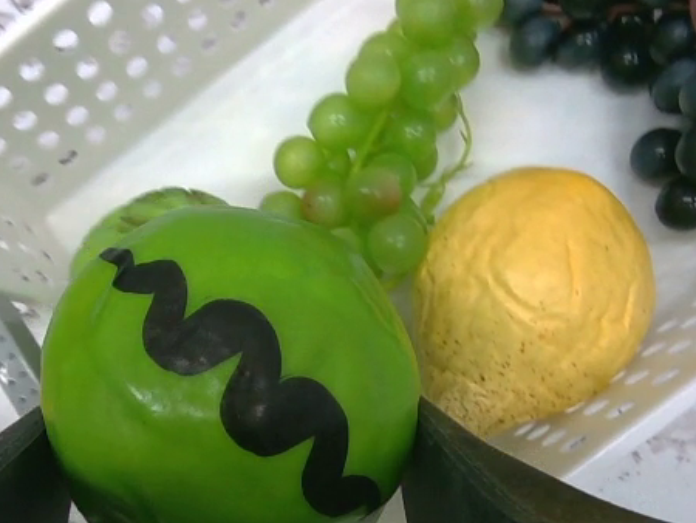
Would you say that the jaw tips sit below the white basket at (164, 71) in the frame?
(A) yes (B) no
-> A
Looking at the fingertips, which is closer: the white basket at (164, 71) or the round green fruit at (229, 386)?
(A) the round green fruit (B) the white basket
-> A
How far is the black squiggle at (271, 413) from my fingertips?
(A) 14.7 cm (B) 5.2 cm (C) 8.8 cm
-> B
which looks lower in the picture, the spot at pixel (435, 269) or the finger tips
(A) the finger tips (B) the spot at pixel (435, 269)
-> A
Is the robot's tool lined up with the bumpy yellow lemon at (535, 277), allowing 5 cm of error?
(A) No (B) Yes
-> A
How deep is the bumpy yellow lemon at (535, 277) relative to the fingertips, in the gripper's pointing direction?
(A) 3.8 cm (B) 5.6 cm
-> A
